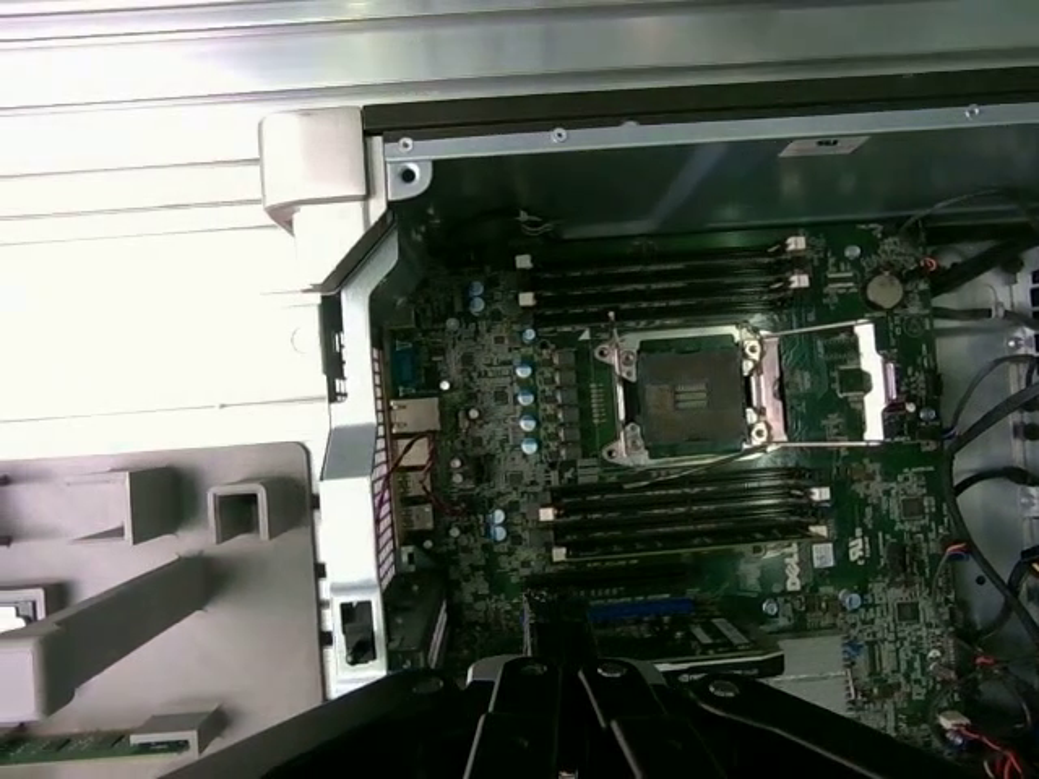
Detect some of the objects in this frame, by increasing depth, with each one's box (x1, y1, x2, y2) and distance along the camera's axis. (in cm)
1. black cable: [942, 385, 1039, 646], 30.6 cm
2. black cable: [898, 187, 1039, 235], 32.7 cm
3. black cable: [974, 560, 1033, 643], 34.3 cm
4. CPU socket: [593, 320, 895, 467], 35.6 cm
5. green motherboard: [385, 226, 955, 743], 35.6 cm
6. black cable: [955, 466, 1039, 497], 36.8 cm
7. black cable: [930, 235, 1039, 297], 36.9 cm
8. black cable: [932, 307, 1039, 331], 37.1 cm

